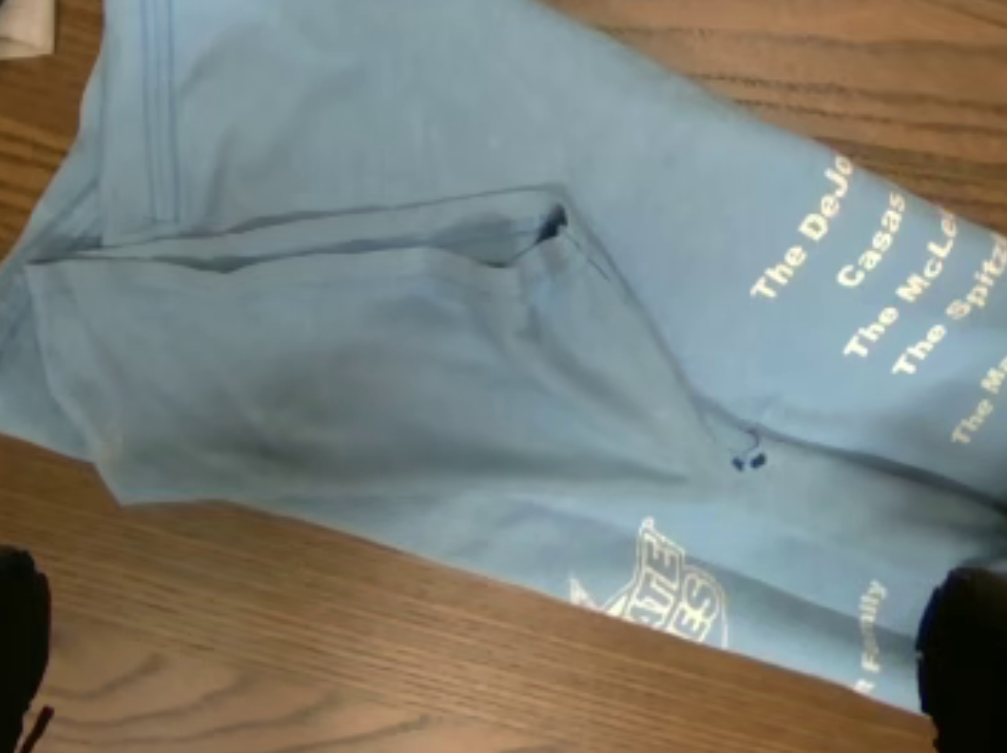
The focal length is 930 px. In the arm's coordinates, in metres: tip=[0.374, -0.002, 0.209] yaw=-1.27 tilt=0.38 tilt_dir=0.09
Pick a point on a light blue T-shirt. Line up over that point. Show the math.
Light blue T-shirt: pixel (435, 295)
Going straight down, the gripper lands at: (435, 324)
Offset right in the picture ≈ 0.000 m
Offset up in the picture ≈ 0.009 m
Picture right, in the arm's axes = (cos(yaw), sin(yaw)) = (cos(-1.27), sin(-1.27)) = (0.296, -0.955)
Picture up, in the arm's axes = (-sin(yaw), cos(yaw)) = (0.955, 0.296)
Move = offset right × picture right + offset up × picture up = 0.000 × (0.296, -0.955) + 0.009 × (0.955, 0.296) = (0.009, 0.003) m
Target = tip + move = (0.374, -0.002) + (0.009, 0.003) = (0.383, 0.001) m
Length of the move = √(0.009² + 0.003²) = 0.009 m
Lined up before moving (within 0.02 m)? 0.009 < 0.02, so yes
